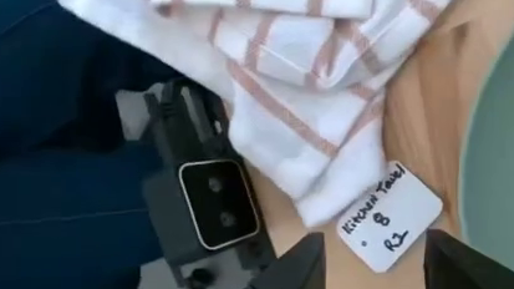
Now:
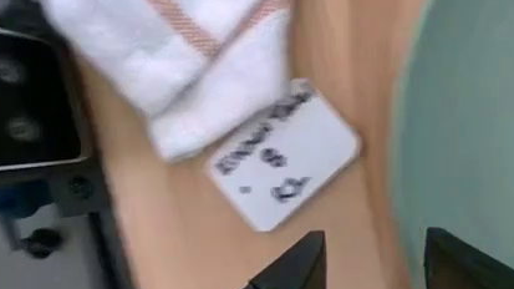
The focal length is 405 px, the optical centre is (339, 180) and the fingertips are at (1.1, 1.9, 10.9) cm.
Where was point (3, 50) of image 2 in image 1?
[213, 174]
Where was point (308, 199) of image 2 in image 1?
[410, 247]
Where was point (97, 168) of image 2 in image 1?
[264, 235]
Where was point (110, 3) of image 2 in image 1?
[266, 131]
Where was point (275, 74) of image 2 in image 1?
[376, 160]
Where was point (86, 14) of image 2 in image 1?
[252, 140]
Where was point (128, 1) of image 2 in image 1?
[276, 128]
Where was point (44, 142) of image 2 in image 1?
[236, 225]
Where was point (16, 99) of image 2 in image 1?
[221, 201]
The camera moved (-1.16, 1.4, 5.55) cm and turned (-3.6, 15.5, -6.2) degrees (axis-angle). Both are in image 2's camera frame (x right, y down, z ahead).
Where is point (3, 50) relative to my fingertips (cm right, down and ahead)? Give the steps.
Same point in image 1: (213, 174)
Lens distortion: small
With the camera's turn undone = (213, 174) rotated by (3.6, -15.5, 6.2) degrees = (81, 124)
Parallax in x = 81 − 3 = 78 px
Pixels from centre = 81 − 339 = -258 px
Depth = (focal length × move right − pixels from centre × move ahead) / parallax = (405 × (-1.16) − (-258) × 5.55) / 78 = (-469.8 − (-1431.9)) / 78 = 962.1 / 78 = 12.3 cm
Right of the camera ≈ -10.4 cm
Down from the camera ≈ -4.0 cm
From the fingertips = (right, down, depth) − fingertips = (-10.4, -4.0, 12.3) − (1.1, 1.9, 10.9) = (-11.5, -5.9, 1.4) cm
Between the fingers? no
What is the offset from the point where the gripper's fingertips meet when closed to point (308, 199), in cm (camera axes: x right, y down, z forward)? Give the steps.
Same point in image 1: (410, 247)
Lens distortion: small
With the camera's turn undone = (410, 247) rotated by (3.6, -15.5, 6.2) degrees = (293, 222)
Parallax in y = 222 − 199 = 23 px
Pixels from centre = 222 − 180 = 42 px
Depth = (focal length × move down − pixels from centre × move ahead) / parallax = (405 × 1.4 − 42 × 5.55) / 23 = (567 − 233.1) / 23 = 333.9 / 23 = 14.5 cm
Right of the camera = (x − centre x) × depth / focal length = (308 − 339) × 14.5 / 405 = -1.1 cm
Down from the camera = (y − centre y) × depth / focal length = (199 − 180) × 14.5 / 405 = 0.7 cm
From the fingertips = (right, down, depth) − fingertips = (-1.1, 0.7, 14.5) − (1.1, 1.9, 10.9) = (-2.2, -1.2, 3.6) cm
Between the fingers? no
